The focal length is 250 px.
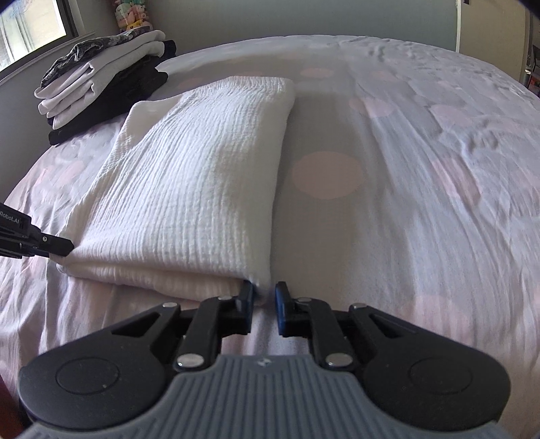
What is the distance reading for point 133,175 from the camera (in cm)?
21.1

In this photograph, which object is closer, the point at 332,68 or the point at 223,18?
the point at 332,68

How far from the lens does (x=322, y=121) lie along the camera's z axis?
0.31 meters

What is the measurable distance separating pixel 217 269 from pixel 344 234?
102mm

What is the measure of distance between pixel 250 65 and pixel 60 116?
517mm

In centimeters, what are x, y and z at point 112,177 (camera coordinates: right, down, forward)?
(-15.4, -5.0, 21.8)

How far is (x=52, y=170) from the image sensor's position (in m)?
0.41

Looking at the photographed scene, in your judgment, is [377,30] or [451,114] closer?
[451,114]

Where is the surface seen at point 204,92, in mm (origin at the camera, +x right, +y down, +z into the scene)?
(-94, -207, 341)

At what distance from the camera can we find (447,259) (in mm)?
159

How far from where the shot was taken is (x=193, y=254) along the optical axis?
145mm

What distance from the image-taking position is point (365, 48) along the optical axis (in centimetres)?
62.3

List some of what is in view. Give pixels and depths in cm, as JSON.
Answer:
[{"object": "folded white garment", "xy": [189, 175], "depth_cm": 19.2}, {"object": "dotted bedsheet", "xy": [422, 169], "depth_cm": 22.9}]

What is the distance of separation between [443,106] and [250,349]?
0.47 m

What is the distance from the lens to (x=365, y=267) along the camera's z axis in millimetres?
169

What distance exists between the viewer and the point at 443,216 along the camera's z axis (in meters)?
0.19

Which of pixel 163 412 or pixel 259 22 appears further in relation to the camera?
pixel 259 22

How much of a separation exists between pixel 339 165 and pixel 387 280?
0.13 metres
